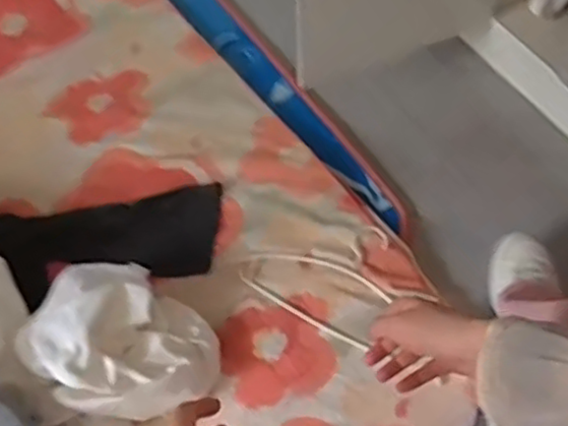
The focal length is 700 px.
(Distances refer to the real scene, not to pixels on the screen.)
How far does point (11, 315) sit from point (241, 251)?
37.9 centimetres

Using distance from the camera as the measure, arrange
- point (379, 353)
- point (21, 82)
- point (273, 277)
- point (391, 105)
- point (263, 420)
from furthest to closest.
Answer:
1. point (21, 82)
2. point (391, 105)
3. point (273, 277)
4. point (263, 420)
5. point (379, 353)

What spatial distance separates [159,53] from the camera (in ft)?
4.891

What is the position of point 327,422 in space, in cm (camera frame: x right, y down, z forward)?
(6.4, 30.8, 102.8)

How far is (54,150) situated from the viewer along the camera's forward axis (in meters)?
1.330

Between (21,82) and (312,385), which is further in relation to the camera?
(21,82)

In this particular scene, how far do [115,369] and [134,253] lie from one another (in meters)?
0.244

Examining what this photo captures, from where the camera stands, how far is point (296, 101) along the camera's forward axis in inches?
54.95

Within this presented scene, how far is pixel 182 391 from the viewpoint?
1018 mm

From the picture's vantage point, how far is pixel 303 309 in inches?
44.22

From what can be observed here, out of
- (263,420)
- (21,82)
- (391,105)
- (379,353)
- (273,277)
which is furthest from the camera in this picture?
(21,82)

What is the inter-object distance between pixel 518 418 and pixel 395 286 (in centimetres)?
71.5

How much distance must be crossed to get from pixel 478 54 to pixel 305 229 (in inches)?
22.62

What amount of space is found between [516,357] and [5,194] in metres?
1.084

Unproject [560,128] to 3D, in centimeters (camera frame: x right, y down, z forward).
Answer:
(53.3, -16.3, 137.0)

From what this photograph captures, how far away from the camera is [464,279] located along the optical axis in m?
1.208

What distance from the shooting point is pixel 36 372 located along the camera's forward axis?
1013 mm

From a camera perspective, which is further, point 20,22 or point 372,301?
point 20,22

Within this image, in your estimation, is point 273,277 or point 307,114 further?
point 307,114

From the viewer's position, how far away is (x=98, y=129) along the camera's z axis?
4.419ft

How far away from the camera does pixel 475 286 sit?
1.204m

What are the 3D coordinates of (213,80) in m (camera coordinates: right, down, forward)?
(-0.143, -0.268, 1.422)

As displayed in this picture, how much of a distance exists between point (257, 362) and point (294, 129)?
0.488 meters
